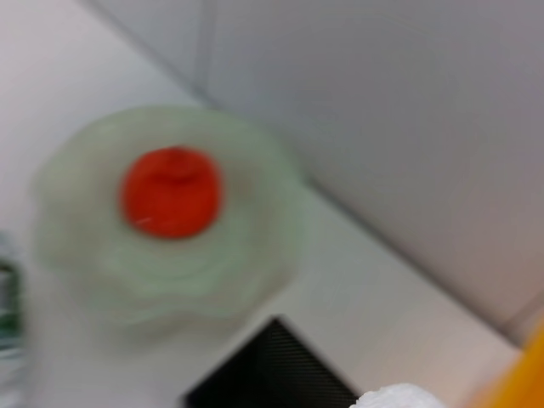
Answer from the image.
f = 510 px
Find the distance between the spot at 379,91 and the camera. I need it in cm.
39.8 cm.
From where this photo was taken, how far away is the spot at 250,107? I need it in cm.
51.0 cm.
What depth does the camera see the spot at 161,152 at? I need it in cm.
43.3 cm.
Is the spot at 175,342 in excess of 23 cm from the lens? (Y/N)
Y.
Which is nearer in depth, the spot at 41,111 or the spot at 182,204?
The spot at 182,204.
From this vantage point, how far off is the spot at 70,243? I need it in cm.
43.5 cm.
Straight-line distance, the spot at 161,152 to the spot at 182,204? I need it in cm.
4.7 cm.
